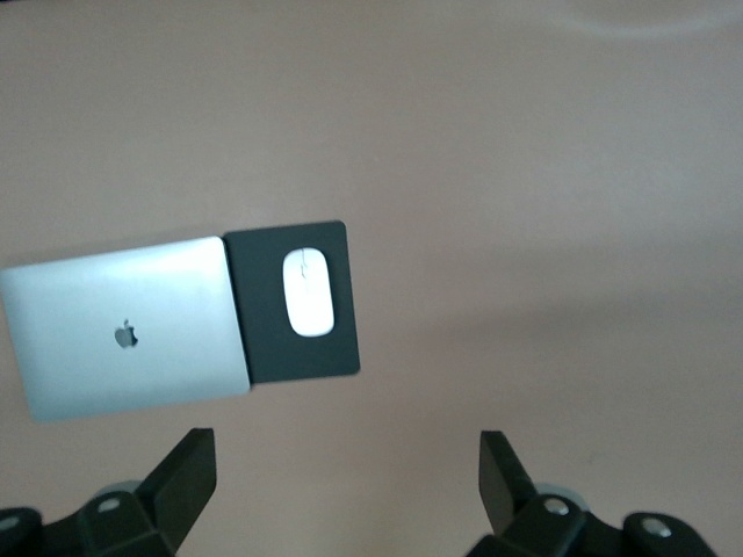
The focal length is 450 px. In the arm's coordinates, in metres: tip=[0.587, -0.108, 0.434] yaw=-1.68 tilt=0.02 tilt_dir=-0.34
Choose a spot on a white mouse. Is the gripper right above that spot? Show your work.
White mouse: at (305, 266)
Spot straight below the gripper: (366, 308)
Gap right in the image ≈ -0.078 m
Gap up in the image ≈ 0.058 m
Image right, in the arm's axes = (cos(yaw), sin(yaw)) = (cos(-1.68), sin(-1.68)) = (-0.109, -0.994)
Image up, in the arm's axes = (-sin(yaw), cos(yaw)) = (0.994, -0.109)
Move = gap right * image right + gap up * image up = -0.078 * (-0.109, -0.994) + 0.058 * (0.994, -0.109) = (0.066, 0.071) m
Goal = tip + move = (0.587, -0.108) + (0.066, 0.071) = (0.653, -0.037) m
Distance to move = sqrt(0.066^2 + 0.071^2) = 0.097 m
Lined up (within 0.02 m)? 0.097 >= 0.02, so no
